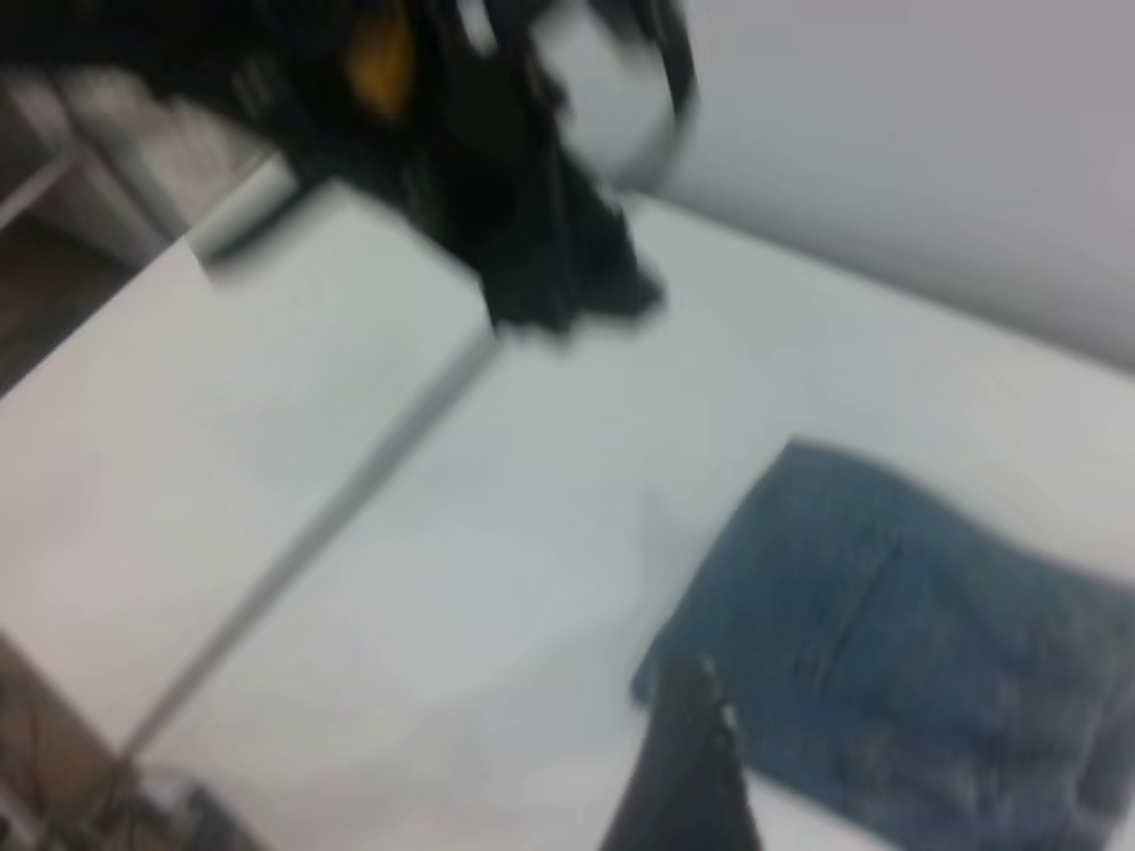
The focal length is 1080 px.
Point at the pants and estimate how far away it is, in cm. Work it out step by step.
Pixel: (905, 656)
Edge pixels: (844, 817), (984, 528)
Size in the image = √((984 - 844)² + (817 - 528)²) = 321 px
Actual size ≈ 19.6 cm
Depth = focal length · actual size / size in the image = 1080 · 19.6 / 321 = 65.9 cm
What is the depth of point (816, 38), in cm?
72.8
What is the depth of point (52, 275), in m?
2.510
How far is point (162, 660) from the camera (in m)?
0.793
